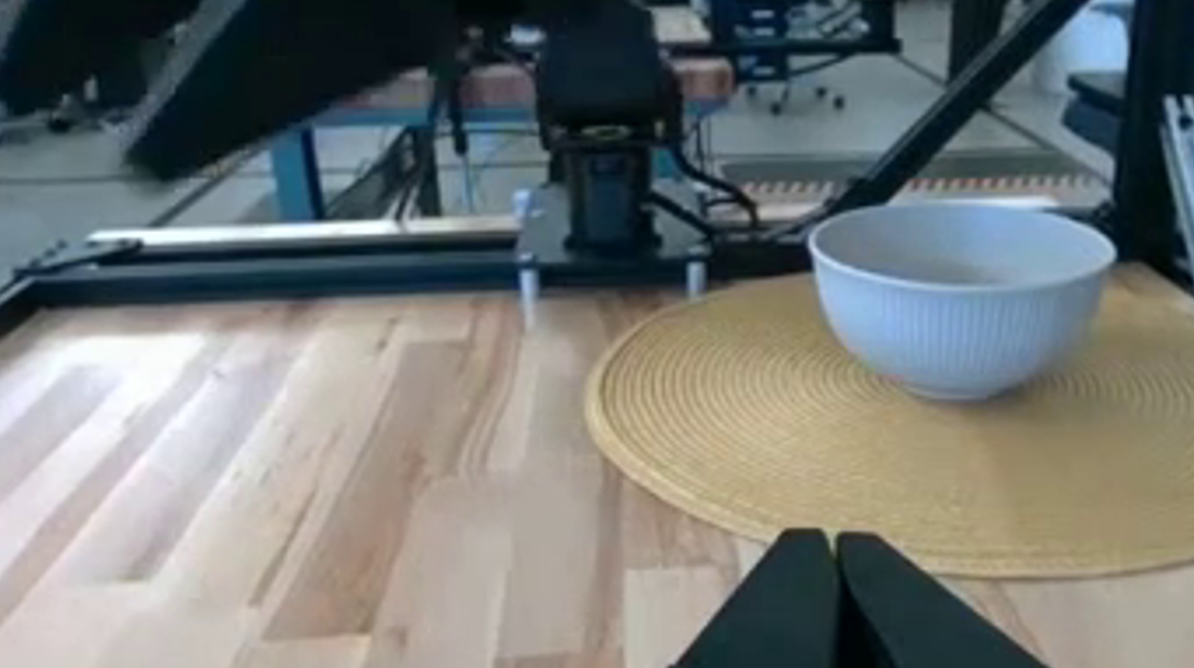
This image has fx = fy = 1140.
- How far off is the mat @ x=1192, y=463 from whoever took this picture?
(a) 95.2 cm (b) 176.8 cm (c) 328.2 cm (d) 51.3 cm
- (d)
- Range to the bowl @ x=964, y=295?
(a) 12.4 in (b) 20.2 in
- (b)
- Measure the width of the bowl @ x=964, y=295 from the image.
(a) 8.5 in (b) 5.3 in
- (b)
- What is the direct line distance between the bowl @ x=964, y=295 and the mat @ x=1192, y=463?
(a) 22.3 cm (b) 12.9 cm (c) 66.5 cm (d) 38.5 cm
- (b)
